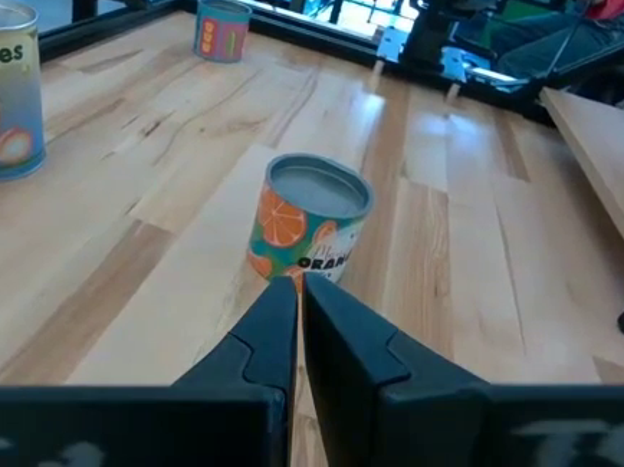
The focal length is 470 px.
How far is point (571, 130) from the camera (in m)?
0.485
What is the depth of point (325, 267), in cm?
27.0
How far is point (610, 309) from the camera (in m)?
0.328
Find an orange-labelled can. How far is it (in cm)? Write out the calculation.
Location: (309, 230)
Edges: (256, 209), (358, 233)
Size in the image = √((358 − 256)² + (233 − 209)²) = 105 px
Real size ≈ 5.9 cm
Depth = focal length × real size / size in the image = 470 × 5.9 / 105 = 26.4 cm
